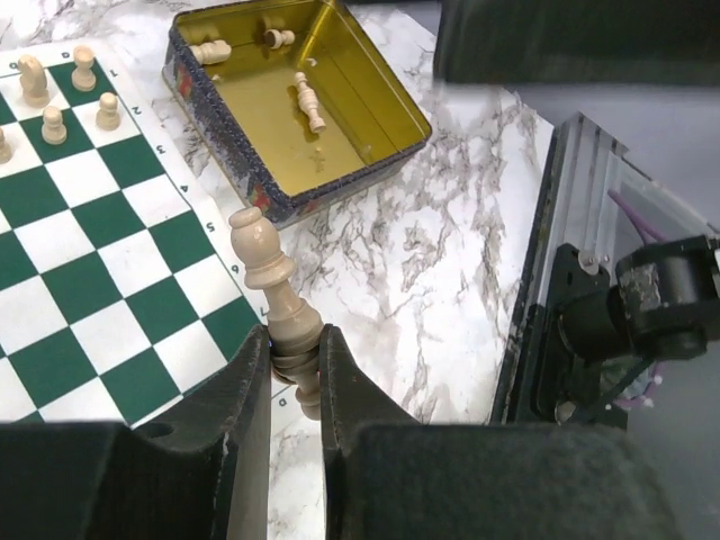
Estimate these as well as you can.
> closest to cam between point [332, 131] and point [305, 272]?
I'd say point [305, 272].
> closest to cam between point [151, 345] and point [462, 352]?
I'd say point [151, 345].
> closest to cam between point [233, 492] and point [14, 293]?
I'd say point [233, 492].
> For this image, determine the depth of point [630, 358]. Report lengths in centimetres.
45.1 centimetres, roughly.
> Can you estimate how far point [462, 352] is from point [305, 272] in centimetres?
15.8 centimetres
